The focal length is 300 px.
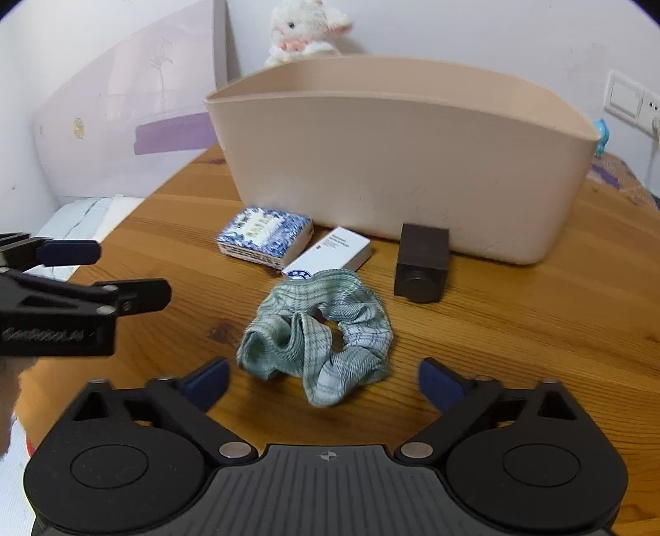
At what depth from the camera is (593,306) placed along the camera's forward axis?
6.87 inches

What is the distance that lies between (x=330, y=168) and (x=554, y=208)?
148 millimetres

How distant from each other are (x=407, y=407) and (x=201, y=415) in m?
0.117

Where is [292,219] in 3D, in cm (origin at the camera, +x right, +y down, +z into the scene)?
(-2.7, -5.4, 23.2)

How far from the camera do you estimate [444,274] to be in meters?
0.175

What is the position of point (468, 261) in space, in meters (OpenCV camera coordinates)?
(0.106, -0.022, 0.217)

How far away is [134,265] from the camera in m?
0.256

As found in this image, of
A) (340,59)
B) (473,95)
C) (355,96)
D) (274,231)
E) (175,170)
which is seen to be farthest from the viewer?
(175,170)

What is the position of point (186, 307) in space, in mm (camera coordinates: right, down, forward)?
(-106, 13, 215)

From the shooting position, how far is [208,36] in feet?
1.489

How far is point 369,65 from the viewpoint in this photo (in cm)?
27.8

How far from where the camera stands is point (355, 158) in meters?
0.177

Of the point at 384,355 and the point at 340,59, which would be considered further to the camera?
the point at 340,59

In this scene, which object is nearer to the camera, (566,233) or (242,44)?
(566,233)

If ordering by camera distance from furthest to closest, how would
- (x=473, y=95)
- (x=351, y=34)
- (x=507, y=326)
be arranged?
(x=351, y=34) > (x=473, y=95) > (x=507, y=326)

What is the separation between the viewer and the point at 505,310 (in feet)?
0.607

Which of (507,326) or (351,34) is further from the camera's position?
(351,34)

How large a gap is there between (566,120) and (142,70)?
35.21 inches

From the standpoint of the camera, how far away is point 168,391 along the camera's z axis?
0.261 ft

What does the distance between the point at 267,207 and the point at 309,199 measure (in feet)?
0.150

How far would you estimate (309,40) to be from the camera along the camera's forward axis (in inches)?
15.40

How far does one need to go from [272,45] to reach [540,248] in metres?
0.534

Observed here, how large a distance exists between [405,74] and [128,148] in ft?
2.809
